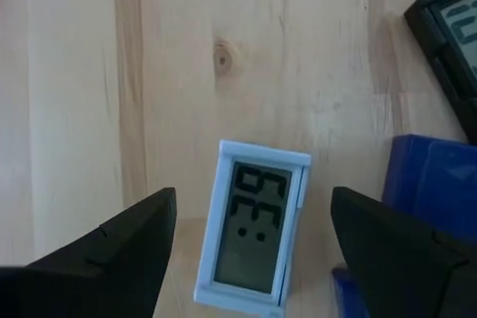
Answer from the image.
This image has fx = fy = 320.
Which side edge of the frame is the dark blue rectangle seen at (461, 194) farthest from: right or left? left
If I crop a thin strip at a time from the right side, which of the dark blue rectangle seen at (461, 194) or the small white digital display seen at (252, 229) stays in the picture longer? the small white digital display
